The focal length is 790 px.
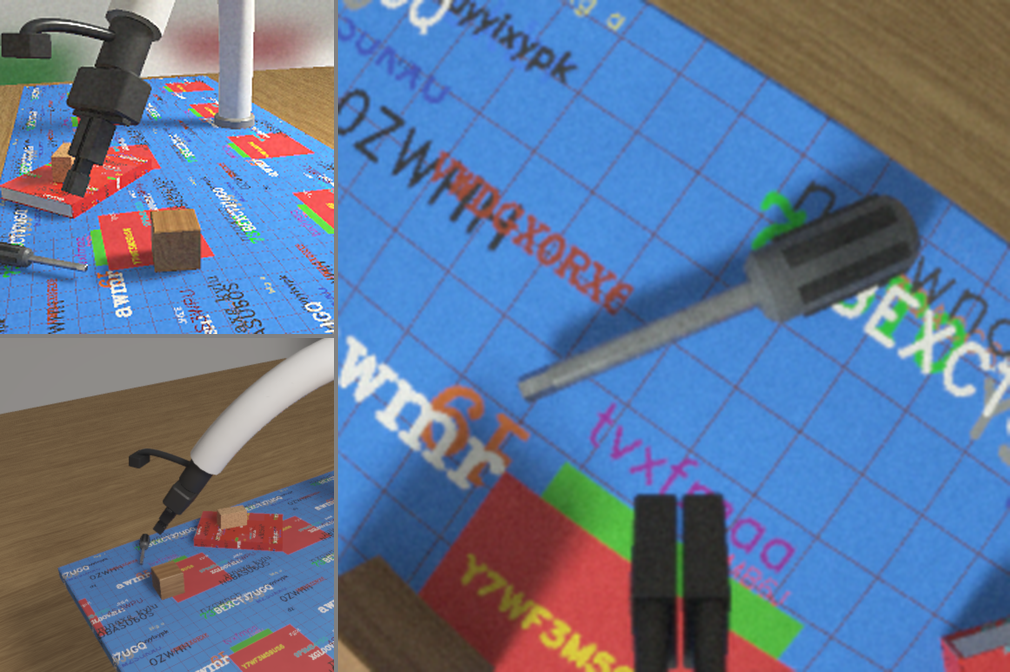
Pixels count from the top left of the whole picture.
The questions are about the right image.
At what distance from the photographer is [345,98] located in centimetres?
23.6

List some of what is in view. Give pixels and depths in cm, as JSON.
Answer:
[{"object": "screwdriver", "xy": [775, 285], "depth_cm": 20.4}]

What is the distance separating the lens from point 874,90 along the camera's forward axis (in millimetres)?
853

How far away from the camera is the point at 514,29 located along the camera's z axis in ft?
0.77

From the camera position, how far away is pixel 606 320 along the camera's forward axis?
0.749 ft

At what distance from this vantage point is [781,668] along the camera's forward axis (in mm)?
222

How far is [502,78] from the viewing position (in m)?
0.23

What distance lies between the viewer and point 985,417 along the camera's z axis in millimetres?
221

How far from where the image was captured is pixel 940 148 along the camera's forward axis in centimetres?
84.6
